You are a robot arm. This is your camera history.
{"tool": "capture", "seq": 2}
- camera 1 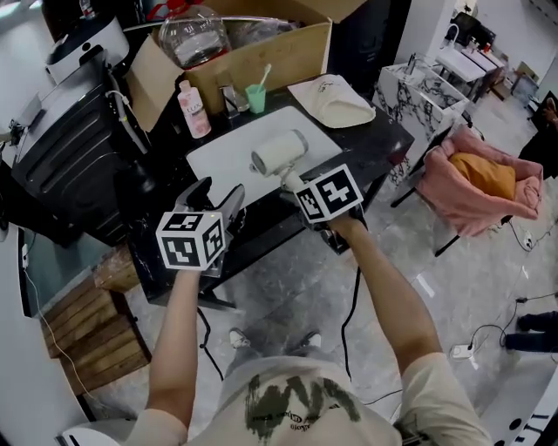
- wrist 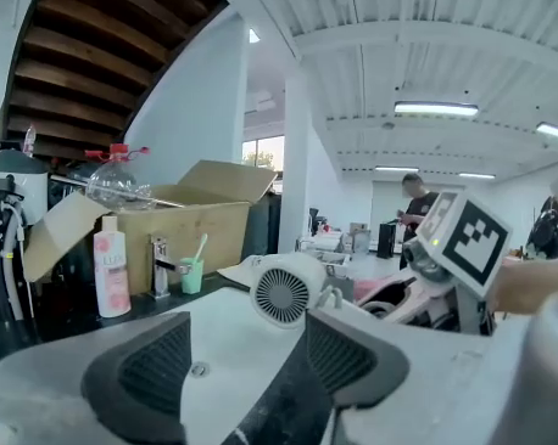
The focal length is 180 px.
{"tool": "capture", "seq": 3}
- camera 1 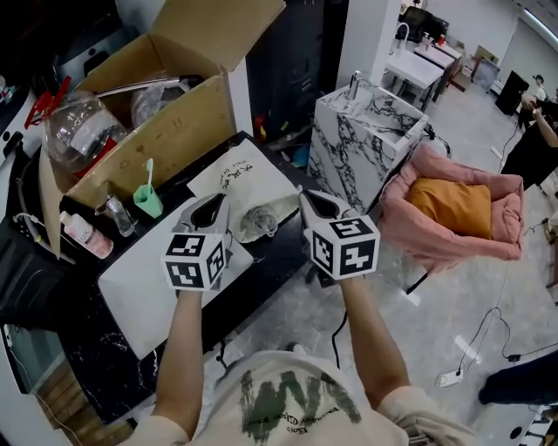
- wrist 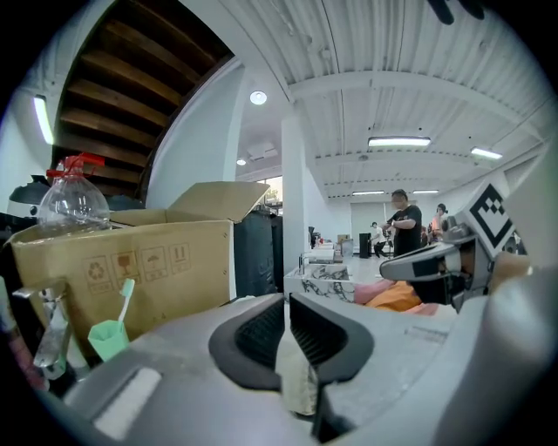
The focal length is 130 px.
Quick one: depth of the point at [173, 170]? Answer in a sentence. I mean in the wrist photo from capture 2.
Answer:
The camera sees the point at [173, 170] at a depth of 4ft.
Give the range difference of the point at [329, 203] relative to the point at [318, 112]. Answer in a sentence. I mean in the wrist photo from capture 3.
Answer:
The additional distance from the camera to the point at [329, 203], beyond the point at [318, 112], is 11ft.
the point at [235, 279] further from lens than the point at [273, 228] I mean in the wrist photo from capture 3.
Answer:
no
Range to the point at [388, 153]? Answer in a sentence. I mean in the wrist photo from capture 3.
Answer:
Seen from the camera, the point at [388, 153] lies at a depth of 7ft.
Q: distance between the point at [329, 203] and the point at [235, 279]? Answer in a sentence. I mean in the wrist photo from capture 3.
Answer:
Between the point at [329, 203] and the point at [235, 279], the distance is 16ft.
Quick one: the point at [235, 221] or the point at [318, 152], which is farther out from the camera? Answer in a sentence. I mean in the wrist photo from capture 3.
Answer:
For the point at [318, 152] versus the point at [235, 221], the deeper object is the point at [318, 152].
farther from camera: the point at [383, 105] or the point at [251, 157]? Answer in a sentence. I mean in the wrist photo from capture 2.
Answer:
Given the point at [383, 105] and the point at [251, 157], the farther one from the lens is the point at [251, 157].
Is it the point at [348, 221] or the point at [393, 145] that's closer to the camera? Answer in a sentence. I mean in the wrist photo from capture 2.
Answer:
Depth-wise, of the point at [348, 221] and the point at [393, 145], the nearer is the point at [393, 145].
